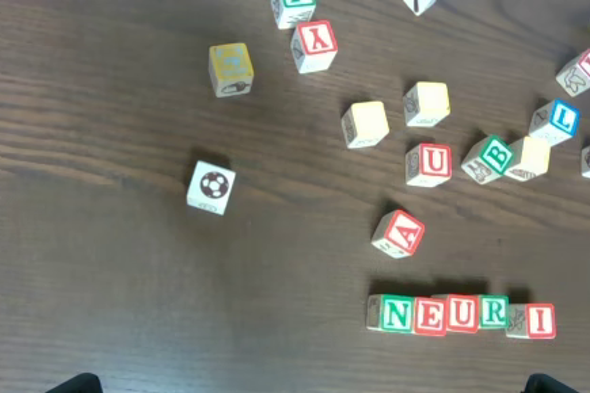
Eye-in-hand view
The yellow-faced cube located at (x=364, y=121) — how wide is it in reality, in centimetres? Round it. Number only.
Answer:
4
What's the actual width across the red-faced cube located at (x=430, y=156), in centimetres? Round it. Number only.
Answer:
4
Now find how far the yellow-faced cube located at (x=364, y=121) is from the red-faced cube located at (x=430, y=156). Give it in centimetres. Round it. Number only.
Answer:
7
